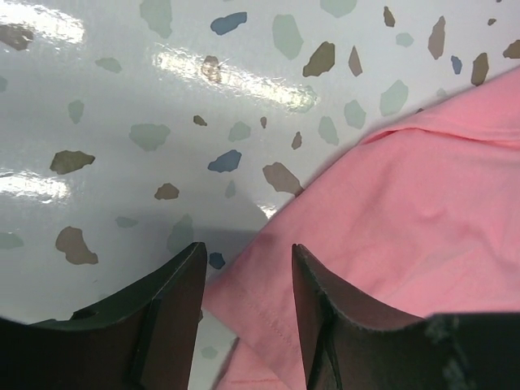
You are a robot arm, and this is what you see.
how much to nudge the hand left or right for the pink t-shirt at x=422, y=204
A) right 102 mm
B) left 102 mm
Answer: A)
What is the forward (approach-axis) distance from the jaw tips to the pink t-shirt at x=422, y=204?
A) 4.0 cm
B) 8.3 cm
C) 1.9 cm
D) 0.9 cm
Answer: A)
